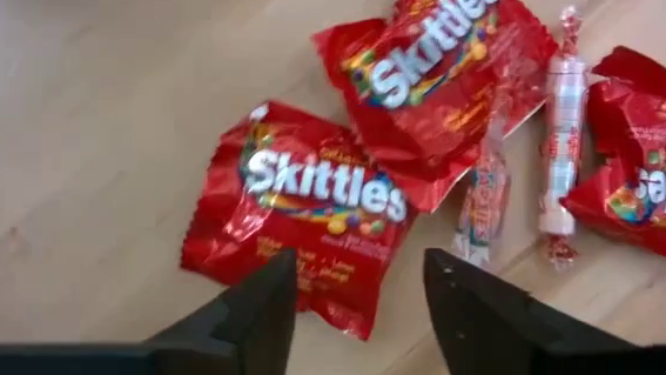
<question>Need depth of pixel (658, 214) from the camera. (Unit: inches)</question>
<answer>The depth is 5.0 in.</answer>
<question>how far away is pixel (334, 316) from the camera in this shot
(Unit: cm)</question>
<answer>The depth is 13.2 cm.</answer>
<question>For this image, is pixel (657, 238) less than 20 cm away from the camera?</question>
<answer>Yes</answer>
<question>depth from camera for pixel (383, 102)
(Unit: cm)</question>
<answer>The camera is 12.2 cm from pixel (383, 102).</answer>
